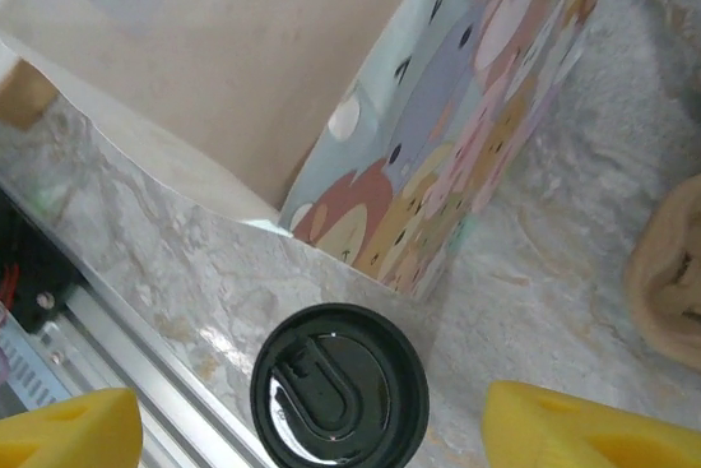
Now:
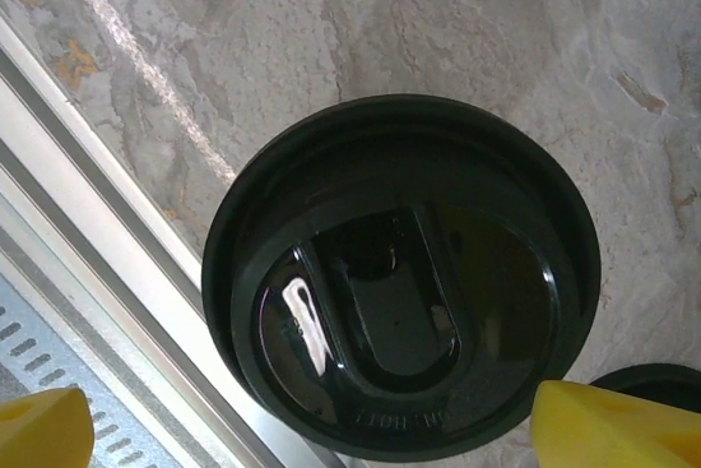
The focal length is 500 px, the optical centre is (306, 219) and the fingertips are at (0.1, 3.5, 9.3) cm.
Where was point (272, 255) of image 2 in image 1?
[264, 374]
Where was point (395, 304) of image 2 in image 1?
[317, 384]
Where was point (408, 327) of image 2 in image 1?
[326, 394]
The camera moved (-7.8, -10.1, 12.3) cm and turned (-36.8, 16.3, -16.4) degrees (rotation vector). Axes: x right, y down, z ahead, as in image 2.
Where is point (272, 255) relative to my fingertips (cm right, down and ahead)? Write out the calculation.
Same point in image 1: (264, 374)
Lens distortion: small
With the camera's turn undone = (264, 374) rotated by (36.8, -16.3, 16.4) degrees = (110, -1)
Parallax in y = -1 - 255 = -256 px
Pixels from centre = -1 - 219 = -220 px
Depth = (focal length × move down - pixels from centre × move ahead) / parallax = (500 × (-10.1) - (-220) × 12.3) / (-256) = (-5050 - (-2706)) / (-256) = -2344 / (-256) = 9.2 cm
Right of the camera = (x - centre x) × depth / focal length = (272 - 306) × 9.2 / 500 = -0.6 cm
Down from the camera = (y - centre y) × depth / focal length = (255 - 219) × 9.2 / 500 = 0.7 cm
Offset = (right, down, depth) - fingertips = (-0.6, 0.7, 9.2) - (0.1, 3.5, 9.3) = (-0.7, -2.8, -0.1) cm
Would closing now pinch that exact spot? no
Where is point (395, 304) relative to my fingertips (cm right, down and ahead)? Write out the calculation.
Same point in image 1: (317, 384)
Lens distortion: small
With the camera's turn undone = (317, 384) rotated by (36.8, -16.3, 16.4) degrees = (167, 27)
Parallax in y = 27 - 304 = -277 px
Pixels from centre = 27 - 219 = -192 px
Depth = (focal length × move down - pixels from centre × move ahead) / parallax = (500 × (-10.1) - (-192) × 12.3) / (-277) = (-5050 - (-2361.6)) / (-277) = -2688.4 / (-277) = 9.7 cm
Right of the camera = (x - centre x) × depth / focal length = (395 - 306) × 9.7 / 500 = 1.7 cm
Down from the camera = (y - centre y) × depth / focal length = (304 - 219) × 9.7 / 500 = 1.6 cm
Offset = (right, down, depth) - fingertips = (1.7, 1.6, 9.7) - (0.1, 3.5, 9.3) = (1.6, -1.9, 0.4) cm
Would closing now pinch that exact spot? maybe
